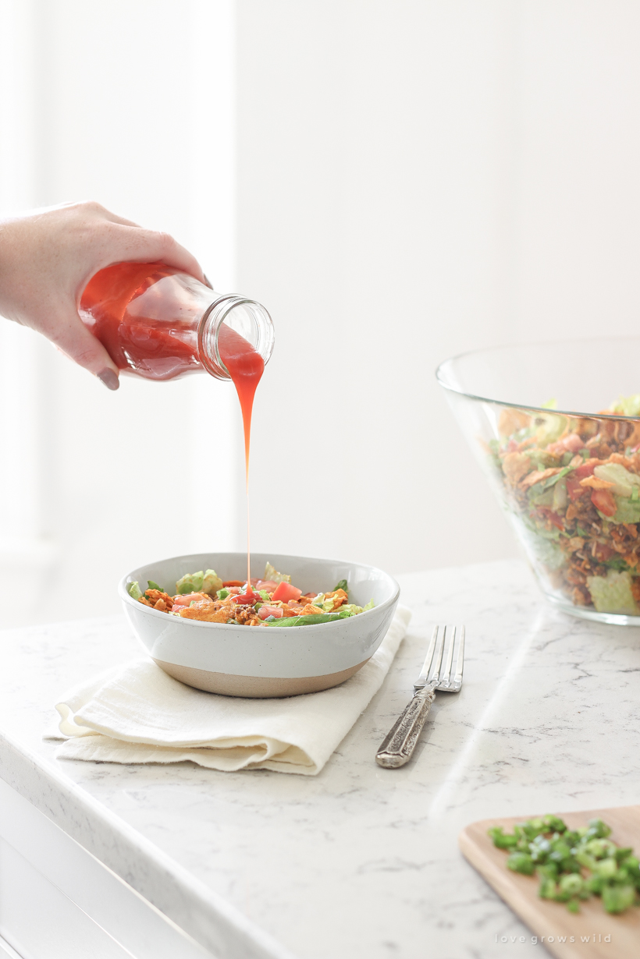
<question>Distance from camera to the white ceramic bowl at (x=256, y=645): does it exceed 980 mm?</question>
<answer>no</answer>
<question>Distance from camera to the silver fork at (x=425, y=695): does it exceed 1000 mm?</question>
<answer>no</answer>
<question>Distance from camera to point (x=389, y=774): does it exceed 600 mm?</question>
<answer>yes</answer>
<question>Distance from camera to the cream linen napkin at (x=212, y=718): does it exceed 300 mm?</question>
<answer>yes</answer>
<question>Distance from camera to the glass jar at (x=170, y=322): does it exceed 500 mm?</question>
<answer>yes</answer>
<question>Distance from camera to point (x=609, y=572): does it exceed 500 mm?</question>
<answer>yes</answer>
